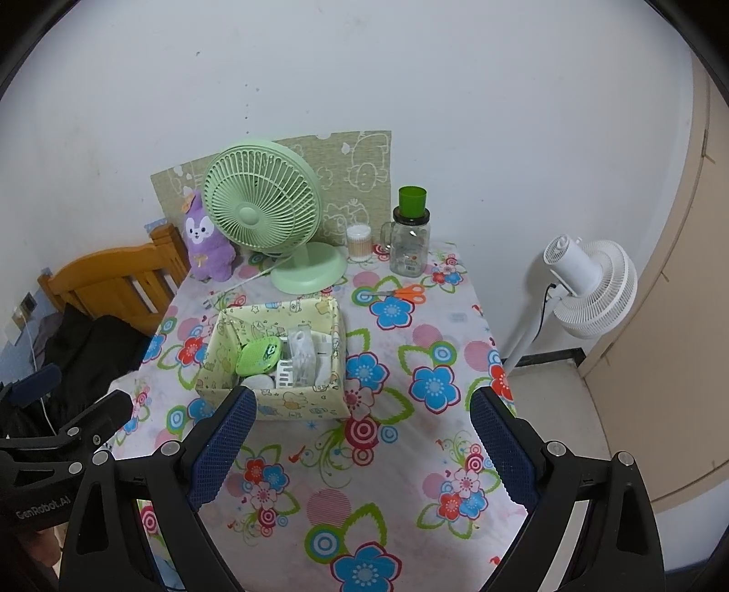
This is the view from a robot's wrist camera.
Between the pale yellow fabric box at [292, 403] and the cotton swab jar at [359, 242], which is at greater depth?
The cotton swab jar
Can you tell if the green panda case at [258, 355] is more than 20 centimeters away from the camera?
Yes
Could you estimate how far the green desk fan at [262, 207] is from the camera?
38.7 centimeters
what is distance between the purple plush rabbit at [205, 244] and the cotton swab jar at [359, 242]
35.8 centimeters
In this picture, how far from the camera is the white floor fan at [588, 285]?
54.2 centimeters
